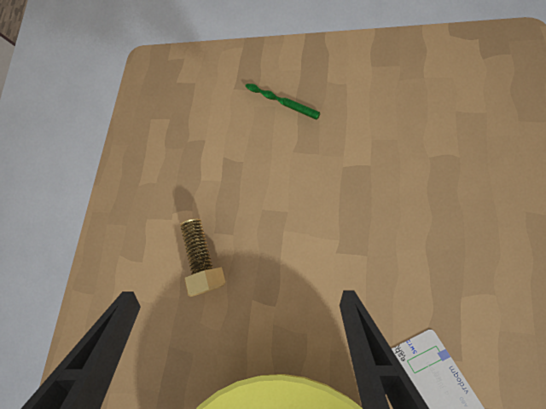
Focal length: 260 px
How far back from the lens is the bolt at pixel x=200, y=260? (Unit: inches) 8.9 in
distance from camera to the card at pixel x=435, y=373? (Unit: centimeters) 19.5 cm
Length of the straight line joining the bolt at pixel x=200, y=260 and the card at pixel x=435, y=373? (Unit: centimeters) 20.1 cm
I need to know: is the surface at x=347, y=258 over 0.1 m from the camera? yes
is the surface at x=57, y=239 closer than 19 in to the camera yes
